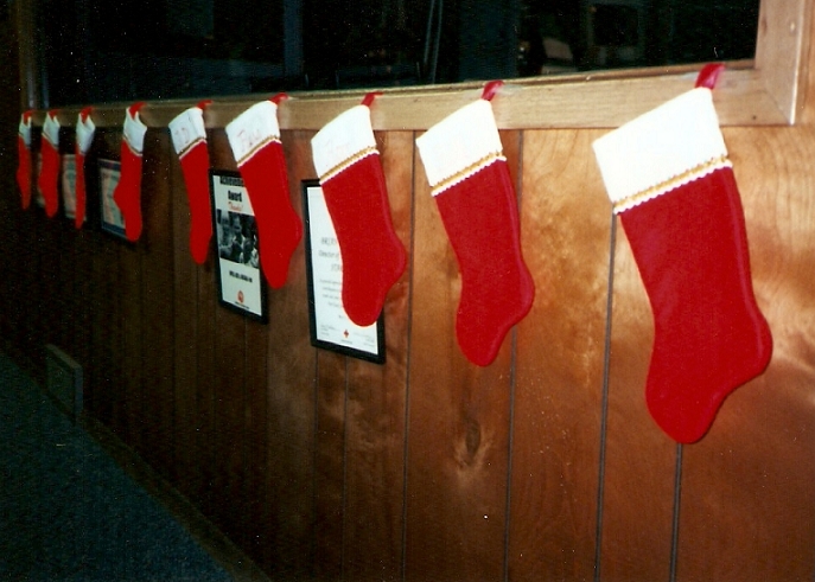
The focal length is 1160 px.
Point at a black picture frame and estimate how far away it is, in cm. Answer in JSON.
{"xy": [330, 288], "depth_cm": 191.2}
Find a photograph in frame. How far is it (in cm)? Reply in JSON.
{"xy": [236, 247], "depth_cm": 217.7}
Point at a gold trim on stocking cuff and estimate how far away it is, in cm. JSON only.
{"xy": [672, 184], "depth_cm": 135.3}
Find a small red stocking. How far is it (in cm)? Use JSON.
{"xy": [687, 258], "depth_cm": 135.0}
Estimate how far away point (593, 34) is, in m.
2.151
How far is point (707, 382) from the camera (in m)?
1.356
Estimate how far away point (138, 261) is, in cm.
264.6
